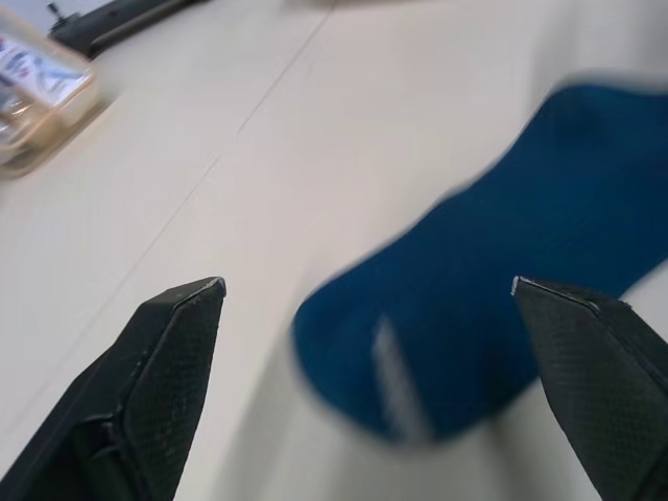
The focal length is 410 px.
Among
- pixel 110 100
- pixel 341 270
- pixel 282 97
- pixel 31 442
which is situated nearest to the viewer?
pixel 31 442

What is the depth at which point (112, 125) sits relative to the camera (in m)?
0.397

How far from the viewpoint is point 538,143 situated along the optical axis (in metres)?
0.184

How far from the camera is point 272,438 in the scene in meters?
0.141

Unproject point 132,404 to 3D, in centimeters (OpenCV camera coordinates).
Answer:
(-2.8, 2.2, 5.8)

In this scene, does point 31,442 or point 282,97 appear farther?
point 282,97

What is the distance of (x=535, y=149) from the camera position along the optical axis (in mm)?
182

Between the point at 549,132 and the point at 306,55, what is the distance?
0.221 metres

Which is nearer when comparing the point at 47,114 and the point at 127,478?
the point at 127,478

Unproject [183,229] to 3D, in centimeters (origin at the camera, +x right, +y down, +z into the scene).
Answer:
(-9.0, -1.2, 24.9)

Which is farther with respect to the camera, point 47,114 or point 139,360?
point 47,114

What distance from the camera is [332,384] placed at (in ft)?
0.479

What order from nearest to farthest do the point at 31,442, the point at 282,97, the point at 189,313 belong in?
the point at 31,442 → the point at 189,313 → the point at 282,97

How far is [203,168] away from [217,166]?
12mm

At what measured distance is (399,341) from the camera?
0.477ft

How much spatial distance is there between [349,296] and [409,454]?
2.51 inches

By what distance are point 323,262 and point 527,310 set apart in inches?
4.14

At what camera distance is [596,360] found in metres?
0.070

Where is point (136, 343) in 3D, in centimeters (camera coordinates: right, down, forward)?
(-3.1, 1.5, 6.6)

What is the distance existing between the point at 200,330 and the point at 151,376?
0.021m

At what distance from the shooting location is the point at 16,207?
1.182 feet

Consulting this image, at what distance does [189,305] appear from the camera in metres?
0.078
